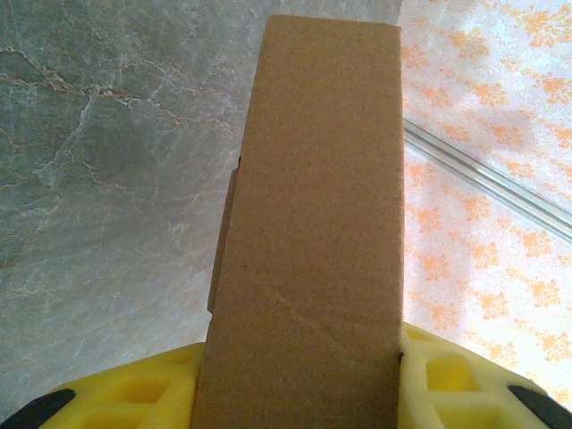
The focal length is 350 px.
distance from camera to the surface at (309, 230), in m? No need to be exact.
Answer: approximately 0.08 meters
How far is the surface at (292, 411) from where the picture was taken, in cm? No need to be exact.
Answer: approximately 7 centimeters
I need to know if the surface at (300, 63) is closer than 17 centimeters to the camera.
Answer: yep
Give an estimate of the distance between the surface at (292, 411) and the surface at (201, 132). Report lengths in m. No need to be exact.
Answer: approximately 0.20 meters
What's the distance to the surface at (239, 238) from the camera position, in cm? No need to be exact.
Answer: approximately 8 centimeters
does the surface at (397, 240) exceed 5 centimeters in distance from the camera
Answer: yep
